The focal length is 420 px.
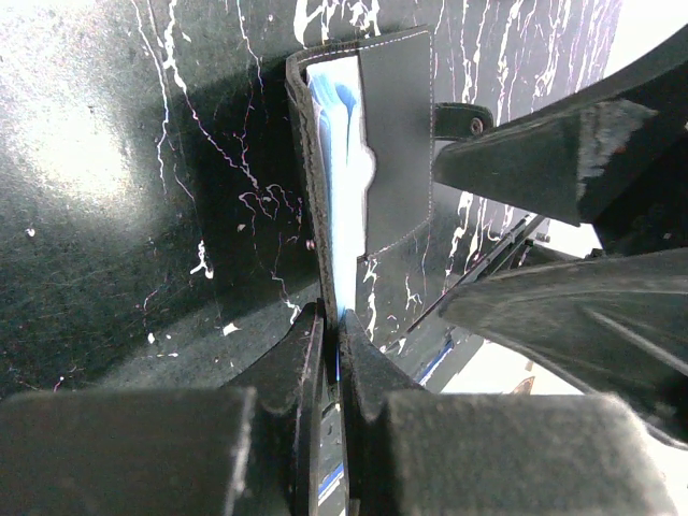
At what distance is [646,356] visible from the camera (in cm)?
11.7

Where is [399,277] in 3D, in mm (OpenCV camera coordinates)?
(41, 11, 273)

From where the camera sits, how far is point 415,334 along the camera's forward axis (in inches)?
12.98

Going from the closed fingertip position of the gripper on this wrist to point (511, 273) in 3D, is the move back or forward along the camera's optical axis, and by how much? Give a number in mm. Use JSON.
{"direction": "back", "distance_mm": 35}

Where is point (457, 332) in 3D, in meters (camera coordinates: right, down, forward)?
(0.115, 0.069, 0.402)

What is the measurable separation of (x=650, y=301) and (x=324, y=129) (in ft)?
0.30

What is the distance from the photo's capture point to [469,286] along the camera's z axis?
0.379ft

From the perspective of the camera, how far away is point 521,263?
1.483 feet

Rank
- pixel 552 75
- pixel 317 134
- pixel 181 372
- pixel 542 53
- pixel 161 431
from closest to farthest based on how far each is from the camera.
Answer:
pixel 161 431, pixel 317 134, pixel 181 372, pixel 542 53, pixel 552 75

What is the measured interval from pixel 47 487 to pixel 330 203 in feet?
0.28

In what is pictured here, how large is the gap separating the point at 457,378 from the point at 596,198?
0.32 m

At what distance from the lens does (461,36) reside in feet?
0.78

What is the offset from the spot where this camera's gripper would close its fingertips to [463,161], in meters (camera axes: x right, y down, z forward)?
(0.052, -0.058, 0.017)

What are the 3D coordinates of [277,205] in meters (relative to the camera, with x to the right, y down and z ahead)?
(-0.024, -0.022, 0.170)

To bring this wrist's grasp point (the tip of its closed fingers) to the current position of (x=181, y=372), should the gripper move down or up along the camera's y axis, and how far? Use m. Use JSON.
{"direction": "down", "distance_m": 0.023}

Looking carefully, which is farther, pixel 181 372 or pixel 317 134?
pixel 181 372

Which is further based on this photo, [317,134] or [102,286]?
[102,286]

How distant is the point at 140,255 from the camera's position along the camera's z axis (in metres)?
0.13

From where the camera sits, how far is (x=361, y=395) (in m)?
0.07

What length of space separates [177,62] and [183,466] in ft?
0.40

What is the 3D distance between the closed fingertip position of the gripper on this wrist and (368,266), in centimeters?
9.2

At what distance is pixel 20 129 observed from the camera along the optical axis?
0.321 feet

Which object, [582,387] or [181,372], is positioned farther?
[181,372]

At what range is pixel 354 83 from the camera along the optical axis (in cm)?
16.6

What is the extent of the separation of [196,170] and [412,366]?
261 millimetres

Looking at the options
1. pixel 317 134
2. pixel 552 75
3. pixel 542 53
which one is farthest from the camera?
pixel 552 75

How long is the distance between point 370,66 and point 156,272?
11.4cm
